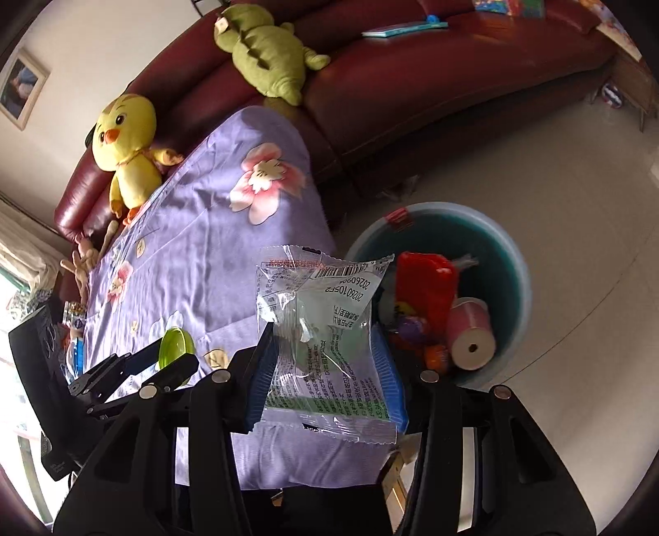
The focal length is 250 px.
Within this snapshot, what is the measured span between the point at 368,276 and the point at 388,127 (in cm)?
52.0

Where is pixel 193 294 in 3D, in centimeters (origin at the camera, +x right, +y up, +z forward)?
(-19.3, -4.2, 33.4)

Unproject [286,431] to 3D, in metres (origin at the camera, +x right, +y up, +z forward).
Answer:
(-0.037, -0.155, 0.199)

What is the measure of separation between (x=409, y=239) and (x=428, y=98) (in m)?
0.404

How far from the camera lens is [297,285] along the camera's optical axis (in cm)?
12.2

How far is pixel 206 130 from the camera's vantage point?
85.2 cm

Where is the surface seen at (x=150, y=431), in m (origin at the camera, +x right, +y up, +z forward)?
(-0.048, -0.045, 0.045)

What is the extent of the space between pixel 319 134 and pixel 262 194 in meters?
0.286

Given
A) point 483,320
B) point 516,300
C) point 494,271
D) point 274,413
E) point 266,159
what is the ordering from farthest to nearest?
point 266,159 → point 494,271 → point 483,320 → point 516,300 → point 274,413

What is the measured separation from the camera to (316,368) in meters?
0.104

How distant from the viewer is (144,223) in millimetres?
581

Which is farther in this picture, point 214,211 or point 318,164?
point 318,164

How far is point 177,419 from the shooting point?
0.060 metres

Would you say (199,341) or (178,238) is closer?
(199,341)

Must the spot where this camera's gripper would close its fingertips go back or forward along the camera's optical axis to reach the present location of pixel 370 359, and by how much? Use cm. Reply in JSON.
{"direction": "back", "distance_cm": 2.4}

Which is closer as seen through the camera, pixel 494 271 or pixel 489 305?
pixel 494 271

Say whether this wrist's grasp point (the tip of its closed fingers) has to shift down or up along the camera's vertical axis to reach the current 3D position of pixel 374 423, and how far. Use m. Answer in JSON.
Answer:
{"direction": "down", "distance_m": 0.042}

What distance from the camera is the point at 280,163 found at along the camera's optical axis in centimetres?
36.8

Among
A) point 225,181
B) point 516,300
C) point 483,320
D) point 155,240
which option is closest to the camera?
point 516,300

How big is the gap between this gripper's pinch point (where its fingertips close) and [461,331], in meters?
0.192

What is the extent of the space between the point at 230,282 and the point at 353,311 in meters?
0.235

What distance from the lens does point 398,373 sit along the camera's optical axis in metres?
0.077

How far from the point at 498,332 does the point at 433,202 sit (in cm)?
18.4

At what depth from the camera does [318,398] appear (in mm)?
103

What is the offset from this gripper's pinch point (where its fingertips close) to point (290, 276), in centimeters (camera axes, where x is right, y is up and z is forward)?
(-1.9, 3.1, 0.0)

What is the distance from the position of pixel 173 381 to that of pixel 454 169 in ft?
3.096

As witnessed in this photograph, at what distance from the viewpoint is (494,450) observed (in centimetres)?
4.3
